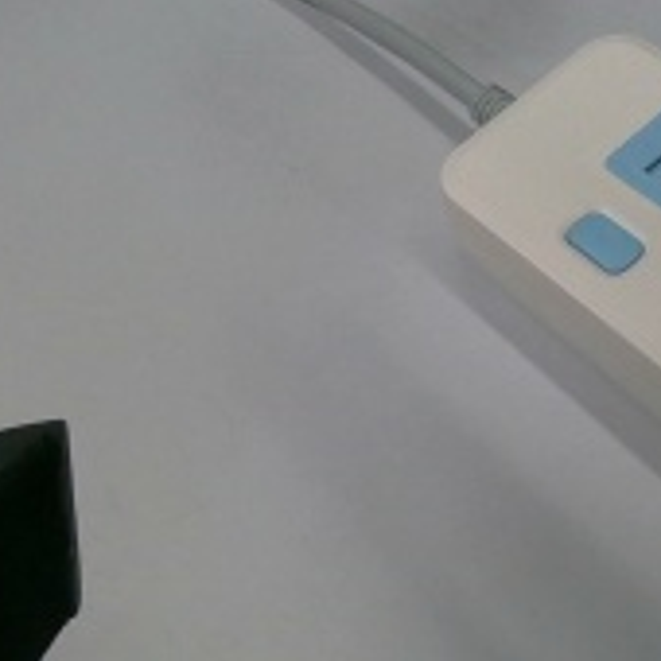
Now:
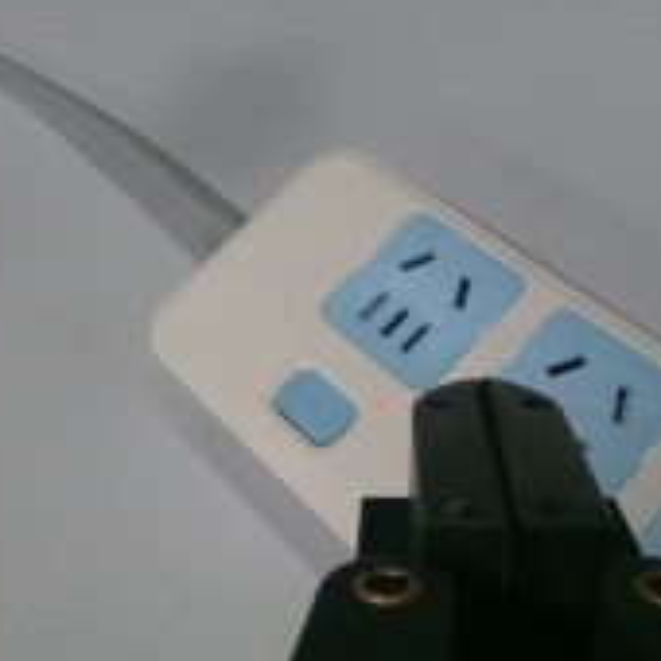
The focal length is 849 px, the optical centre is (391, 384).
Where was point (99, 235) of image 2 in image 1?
[351, 110]
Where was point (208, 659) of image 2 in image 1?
[476, 464]
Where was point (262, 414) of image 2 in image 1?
[556, 246]
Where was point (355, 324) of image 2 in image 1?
[640, 177]
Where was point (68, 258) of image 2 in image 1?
[322, 128]
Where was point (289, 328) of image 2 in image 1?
[576, 178]
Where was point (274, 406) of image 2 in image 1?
[566, 240]
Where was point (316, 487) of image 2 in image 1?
[611, 307]
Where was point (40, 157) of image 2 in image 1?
[289, 41]
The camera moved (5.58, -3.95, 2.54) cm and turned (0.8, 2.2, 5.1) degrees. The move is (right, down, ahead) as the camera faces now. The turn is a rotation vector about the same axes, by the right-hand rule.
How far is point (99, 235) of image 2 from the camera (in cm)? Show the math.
Same point in image 1: (351, 110)
Lens distortion: small
With the camera's turn undone = (351, 110) rotated by (-0.8, -2.2, -5.1) degrees = (295, 128)
Shift in x = 295 - 99 = 196 px
Pixels from centre = 295 - 391 = -96 px
Depth = (focal length * move right - pixels from centre * move ahead) / shift = (849 * 5.58 - (-96) * 2.54) / 196 = (4737.42 - (-243.84)) / 196 = 4981.26 / 196 = 25.4 cm
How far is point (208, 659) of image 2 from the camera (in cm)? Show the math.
Same point in image 1: (476, 464)
Lens distortion: small
With the camera's turn undone = (476, 464) rotated by (-0.8, -2.2, -5.1) degrees = (451, 469)
Shift in x = 451 - 208 = 243 px
Pixels from centre = 451 - 391 = 60 px
Depth = (focal length * move right - pixels from centre * move ahead) / shift = (849 * 5.58 - 60 * 2.54) / 243 = (4737.42 - 152.4) / 243 = 4585.02 / 243 = 18.9 cm
